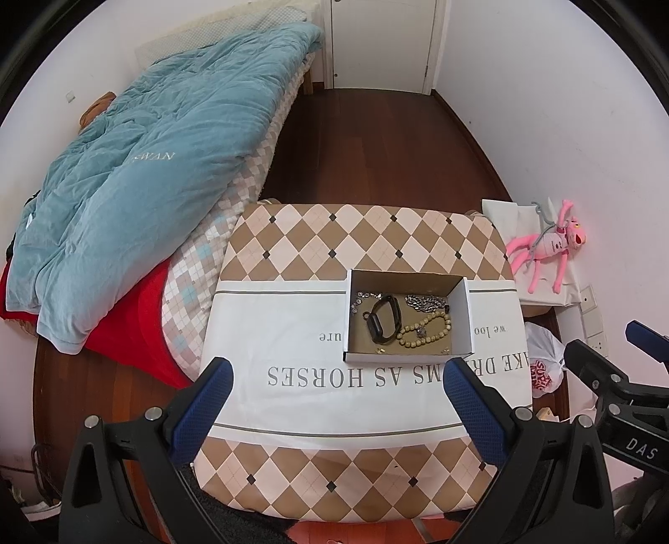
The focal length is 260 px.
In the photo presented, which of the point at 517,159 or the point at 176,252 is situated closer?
the point at 176,252

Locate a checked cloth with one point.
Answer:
[363, 237]

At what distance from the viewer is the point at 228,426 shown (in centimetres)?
32.8

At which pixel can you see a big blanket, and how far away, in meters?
(138, 183), 0.331 meters

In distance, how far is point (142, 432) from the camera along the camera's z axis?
0.052m

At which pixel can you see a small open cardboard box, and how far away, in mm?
(407, 277), 371 mm

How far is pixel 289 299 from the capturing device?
0.423 m

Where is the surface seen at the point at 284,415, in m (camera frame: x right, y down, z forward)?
(-0.075, 0.193, 0.340)

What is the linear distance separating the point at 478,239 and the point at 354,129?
1.293 meters

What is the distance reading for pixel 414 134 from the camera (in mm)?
1399

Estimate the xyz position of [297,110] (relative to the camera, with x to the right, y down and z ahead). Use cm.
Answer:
(-27.8, -127.5, 155.6)

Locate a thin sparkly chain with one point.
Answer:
(360, 295)

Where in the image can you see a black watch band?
[384,319]

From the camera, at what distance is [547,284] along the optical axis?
2.285ft

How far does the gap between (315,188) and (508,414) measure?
1.213 m

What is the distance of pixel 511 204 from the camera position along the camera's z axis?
81.4cm

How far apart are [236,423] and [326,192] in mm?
1045

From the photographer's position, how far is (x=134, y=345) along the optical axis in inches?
15.15

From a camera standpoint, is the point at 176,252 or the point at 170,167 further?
the point at 176,252

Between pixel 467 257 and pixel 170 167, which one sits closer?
pixel 170 167

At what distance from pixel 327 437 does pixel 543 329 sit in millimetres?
844

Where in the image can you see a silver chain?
(425, 301)

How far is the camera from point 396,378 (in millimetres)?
362
